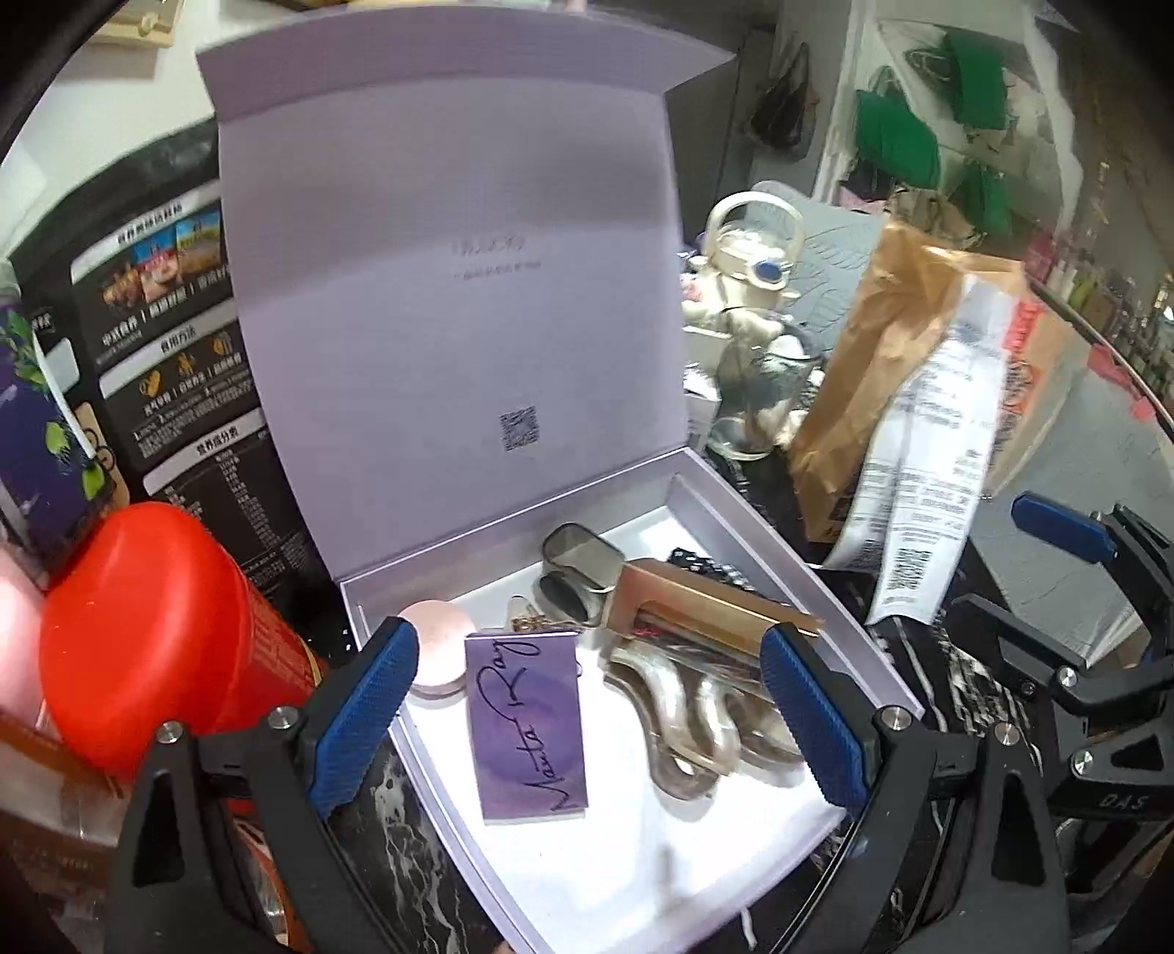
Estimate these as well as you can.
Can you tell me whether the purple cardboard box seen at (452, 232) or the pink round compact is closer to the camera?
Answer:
the purple cardboard box
